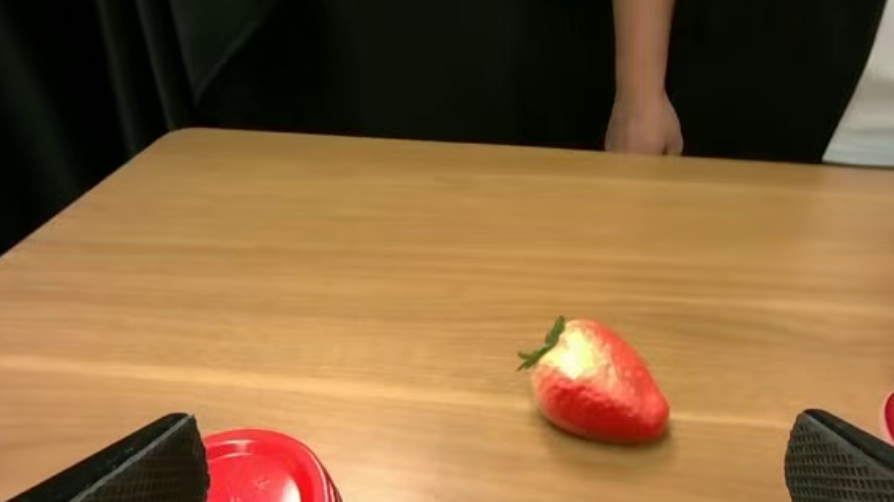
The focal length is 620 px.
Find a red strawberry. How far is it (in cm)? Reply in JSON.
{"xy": [596, 389], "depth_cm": 31.2}
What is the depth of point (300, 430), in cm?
33.2
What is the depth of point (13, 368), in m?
0.363
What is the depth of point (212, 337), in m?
0.392
